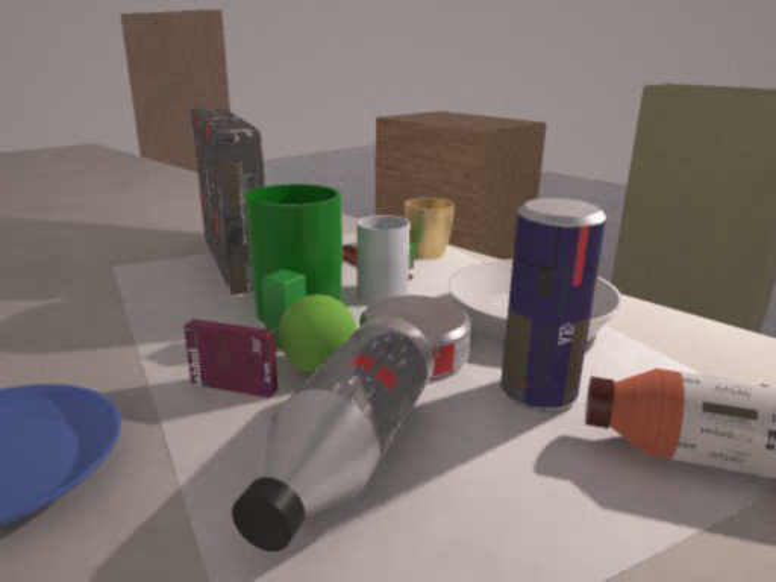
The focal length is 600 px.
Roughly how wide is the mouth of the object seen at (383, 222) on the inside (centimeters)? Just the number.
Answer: 4.6
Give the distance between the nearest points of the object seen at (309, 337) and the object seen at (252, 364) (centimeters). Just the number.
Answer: 1.4
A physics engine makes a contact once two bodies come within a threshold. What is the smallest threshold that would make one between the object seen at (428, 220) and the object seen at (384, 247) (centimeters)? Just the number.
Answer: 8.2
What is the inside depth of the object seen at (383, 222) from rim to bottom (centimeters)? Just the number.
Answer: 6.8
